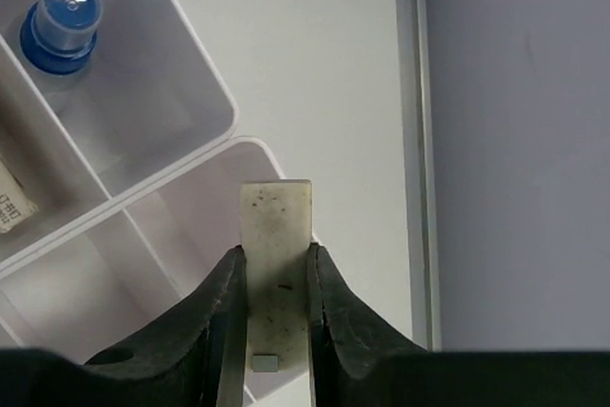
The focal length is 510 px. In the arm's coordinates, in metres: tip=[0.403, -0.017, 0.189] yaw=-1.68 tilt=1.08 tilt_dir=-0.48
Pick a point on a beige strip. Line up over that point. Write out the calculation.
Beige strip: at (275, 211)
Going straight down, the gripper lands at: (131, 250)
Gap right in the picture ~ -0.007 m, ignoring height (the point only appears right of the landing spot because of the viewpoint)
Gap up in the picture ~ 0.012 m
Picture right, in the arm's axes = (cos(yaw), sin(yaw)) = (cos(-1.68), sin(-1.68)) = (-0.109, -0.994)
Picture up, in the arm's axes = (-sin(yaw), cos(yaw)) = (0.994, -0.109)
Move = gap right * picture right + gap up * picture up = -0.007 * (-0.109, -0.994) + 0.012 * (0.994, -0.109) = (0.013, 0.006) m
Target = tip + move = (0.403, -0.017) + (0.013, 0.006) = (0.416, -0.011) m
Distance to move = sqrt(0.013**2 + 0.006**2) = 0.014 m
Lined up before the move (within 0.02 m)? 0.014 < 0.02, so yes
